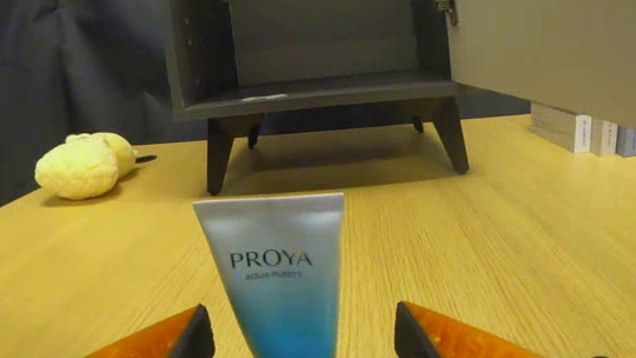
- At what distance from the camera does the table at (x=544, y=264) appear? Roughly is fine.
- Maybe 25 centimeters.
- From where the camera sits, does the tube at (x=280, y=296) lie nearer than point (x=406, y=270)? Return a boolean.
- true
- depth of point (x=532, y=276) relative to point (x=510, y=322), how much more
Roughly is fine.
- Approximately 4 centimeters.
- what is distance of point (x=603, y=30) to the camera
Roughly is fine.
- Close to 15 centimeters.
- Say how far the table at (x=544, y=264) is from point (x=154, y=93). Roughly is fine.
- Around 98 centimeters.
- point (x=558, y=181) further than 21 centimeters from cam
Return a boolean.
- true
- How far off is point (x=603, y=30) from the tube at (x=280, y=296)? Roughly is fine.
- Best guess: 21 centimeters.
